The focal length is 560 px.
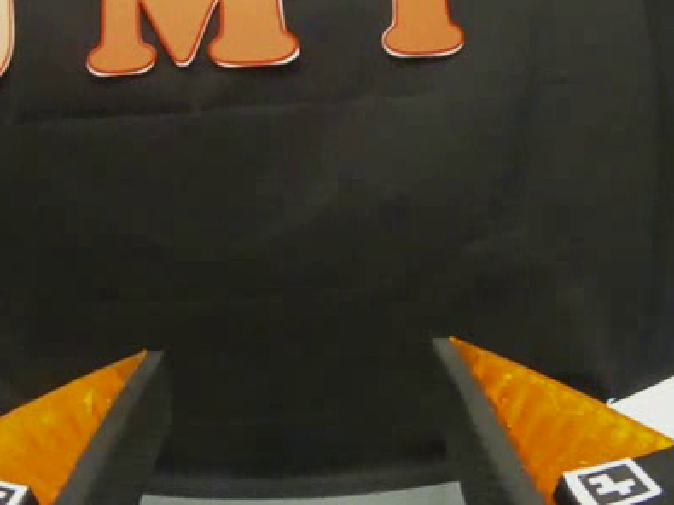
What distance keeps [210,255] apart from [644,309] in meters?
1.164

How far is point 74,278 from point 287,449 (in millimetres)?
758

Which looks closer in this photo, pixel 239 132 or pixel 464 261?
pixel 239 132

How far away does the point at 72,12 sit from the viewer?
0.913 meters

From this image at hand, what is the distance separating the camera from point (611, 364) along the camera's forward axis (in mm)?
1463

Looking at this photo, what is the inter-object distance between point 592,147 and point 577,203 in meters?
0.158

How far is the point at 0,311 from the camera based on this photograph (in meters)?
1.182

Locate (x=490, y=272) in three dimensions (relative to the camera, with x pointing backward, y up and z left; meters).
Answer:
(-1.289, -0.064, -0.359)

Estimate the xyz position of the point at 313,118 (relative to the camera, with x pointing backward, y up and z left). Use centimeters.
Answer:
(-109.3, 30.7, 4.7)

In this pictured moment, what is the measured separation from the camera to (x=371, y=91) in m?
1.100

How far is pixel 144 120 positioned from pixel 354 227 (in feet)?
1.649

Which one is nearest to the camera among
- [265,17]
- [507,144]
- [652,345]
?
[265,17]

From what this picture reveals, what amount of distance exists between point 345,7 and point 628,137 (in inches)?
30.57

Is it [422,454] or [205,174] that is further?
[422,454]

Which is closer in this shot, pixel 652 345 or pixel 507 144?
pixel 507 144

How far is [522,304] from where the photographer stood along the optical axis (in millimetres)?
1336

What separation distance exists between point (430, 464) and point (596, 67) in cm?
131.4

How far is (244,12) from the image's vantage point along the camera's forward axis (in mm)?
985

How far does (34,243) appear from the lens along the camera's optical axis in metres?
1.100

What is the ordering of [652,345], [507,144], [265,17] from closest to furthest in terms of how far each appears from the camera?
1. [265,17]
2. [507,144]
3. [652,345]

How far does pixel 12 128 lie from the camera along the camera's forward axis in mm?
990

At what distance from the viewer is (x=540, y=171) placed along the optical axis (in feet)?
4.032

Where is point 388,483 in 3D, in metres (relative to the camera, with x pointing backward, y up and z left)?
(-1.555, -0.810, -0.160)
